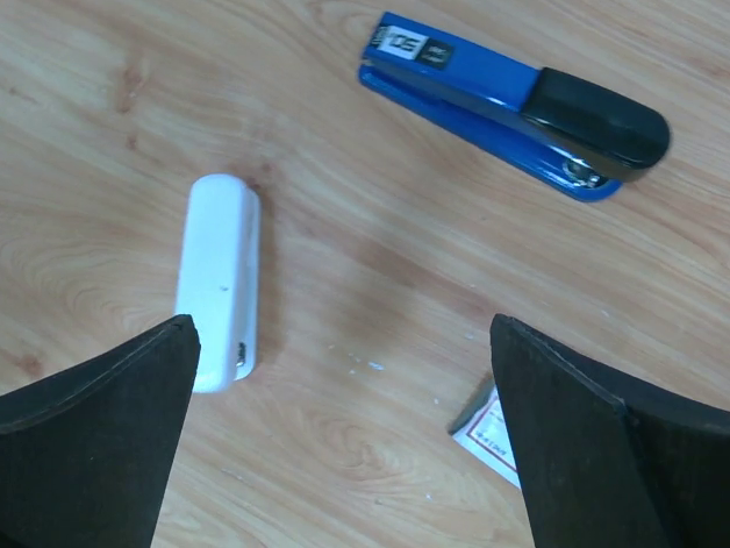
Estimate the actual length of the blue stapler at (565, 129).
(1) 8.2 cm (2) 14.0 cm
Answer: (2)
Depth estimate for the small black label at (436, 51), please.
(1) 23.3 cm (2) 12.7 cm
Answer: (1)
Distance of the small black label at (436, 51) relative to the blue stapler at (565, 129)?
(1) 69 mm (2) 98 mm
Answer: (1)
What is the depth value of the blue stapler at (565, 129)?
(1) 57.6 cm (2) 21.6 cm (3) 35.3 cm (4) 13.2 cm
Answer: (2)
